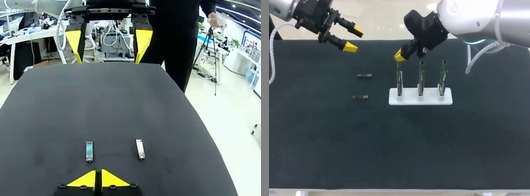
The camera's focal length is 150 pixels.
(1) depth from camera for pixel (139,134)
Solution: 356 mm
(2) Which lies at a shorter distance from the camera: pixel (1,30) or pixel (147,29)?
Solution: pixel (147,29)
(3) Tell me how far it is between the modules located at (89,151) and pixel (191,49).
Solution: 866 mm
